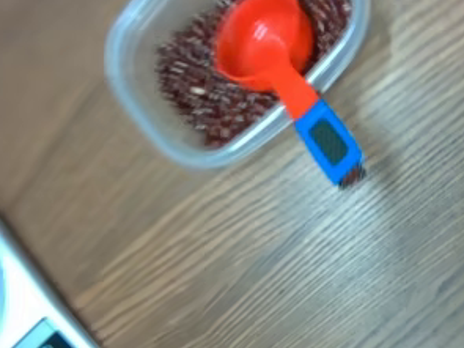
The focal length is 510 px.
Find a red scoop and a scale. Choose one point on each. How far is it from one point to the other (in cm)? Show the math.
Red scoop: at (265, 32), depth ≈ 31.8 cm
Scale: at (24, 333), depth ≈ 41.6 cm
Difference in the image plane ≈ 29.4 cm
Depth difference = 41.6 − 31.8 = 9.8 cm
Total distance = √(difference in the image plane² + depth difference²) = √(29.4² + 9.8²) = 31.0 cm
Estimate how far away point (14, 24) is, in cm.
41.5
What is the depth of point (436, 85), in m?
0.34
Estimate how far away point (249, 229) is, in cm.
38.6
